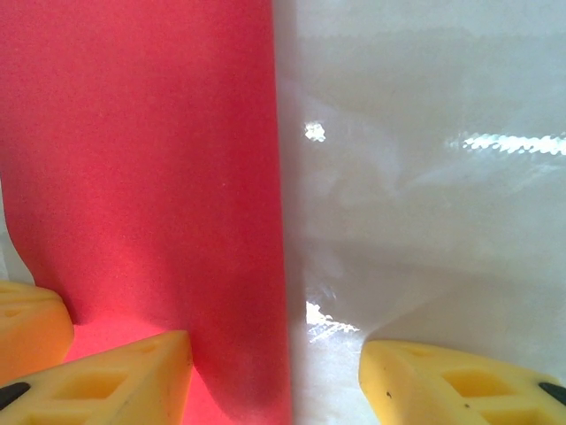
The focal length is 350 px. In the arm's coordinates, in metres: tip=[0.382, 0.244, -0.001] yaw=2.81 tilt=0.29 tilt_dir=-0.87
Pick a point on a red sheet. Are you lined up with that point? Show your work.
Red sheet: pixel (140, 166)
Going straight down, the gripper lands at: (285, 347)
Offset right in the image ≈ -0.030 m
Offset up in the image ≈ 0.050 m
Image right, in the arm's axes = (cos(yaw), sin(yaw)) = (cos(2.81), sin(2.81)) = (-0.946, 0.326)
Image up, in the arm's axes = (-sin(yaw), cos(yaw)) = (-0.326, -0.946)
Move = offset right × image right + offset up × image up = -0.030 × (-0.946, 0.326) + 0.050 × (-0.326, -0.946) = (0.012, -0.057) m
Target = tip + move = (0.382, 0.244) + (0.012, -0.057) = (0.394, 0.187) m
Length of the move = √(0.012² + (-0.057)²) = 0.058 m
Lined up (within 0.02 m)? 0.058 ≥ 0.02, so no
